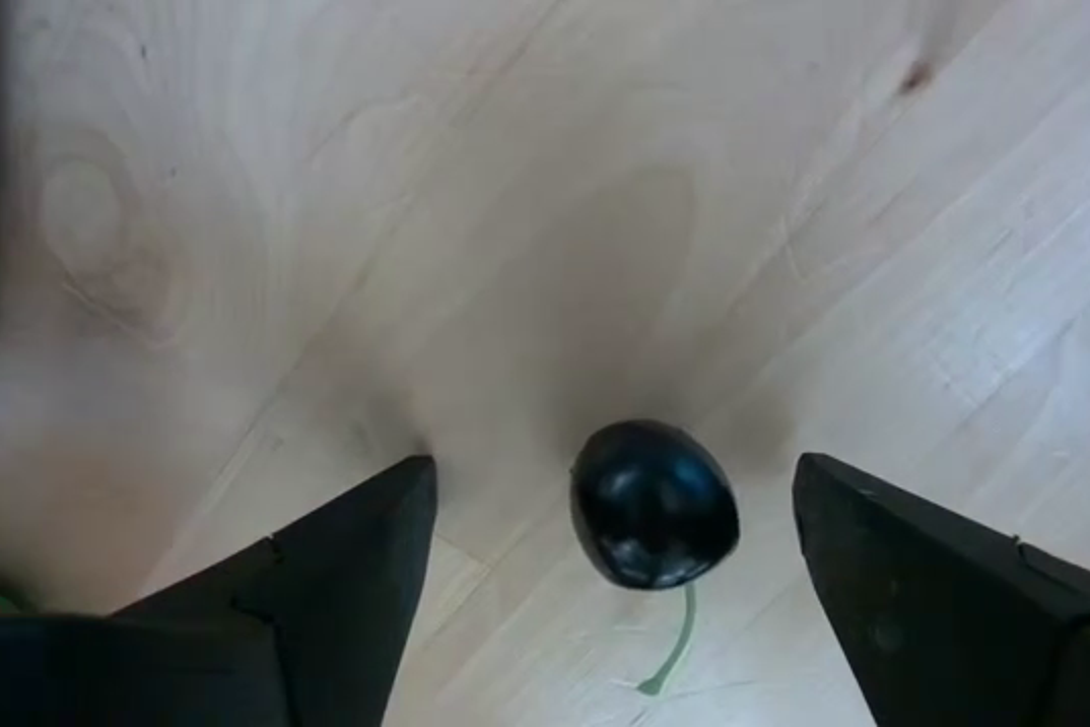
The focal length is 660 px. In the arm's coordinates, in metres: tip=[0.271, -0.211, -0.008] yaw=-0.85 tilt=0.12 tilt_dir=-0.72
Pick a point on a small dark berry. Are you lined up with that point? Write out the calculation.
Small dark berry: at (652, 506)
Where the gripper would land: (596, 482)
Error right in the image ~ 0.005 m
Error up in the image ~ 0.002 m
Image right, in the arm's axes = (cos(yaw), sin(yaw)) = (cos(-0.85), sin(-0.85)) = (0.660, -0.751)
Image up, in the arm's axes = (-sin(yaw), cos(yaw)) = (0.751, 0.660)
Move = error right * image right + error up * image up = 0.005 * (0.660, -0.751) + 0.002 * (0.751, 0.660) = (0.005, -0.002) m
Target = tip + move = (0.271, -0.211) + (0.005, -0.002) = (0.276, -0.213) m
Length of the move = sqrt(0.005**2 + (-0.002)**2) = 0.005 m
Lined up (within 0.02 m)? 0.005 < 0.02, so yes
